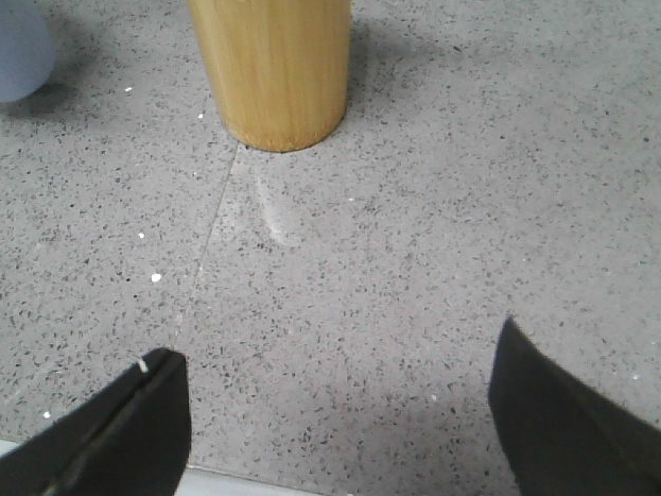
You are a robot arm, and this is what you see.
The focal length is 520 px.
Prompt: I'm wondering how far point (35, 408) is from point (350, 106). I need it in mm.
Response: approx. 235 millimeters

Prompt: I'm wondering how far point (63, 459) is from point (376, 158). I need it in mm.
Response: approx. 256 millimeters

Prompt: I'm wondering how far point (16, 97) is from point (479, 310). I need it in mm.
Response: approx. 284 millimeters

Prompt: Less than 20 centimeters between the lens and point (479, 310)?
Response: no

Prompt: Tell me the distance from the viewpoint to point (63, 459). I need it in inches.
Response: approx. 2.9 inches

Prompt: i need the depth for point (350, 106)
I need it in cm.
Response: approx. 32.5 centimeters

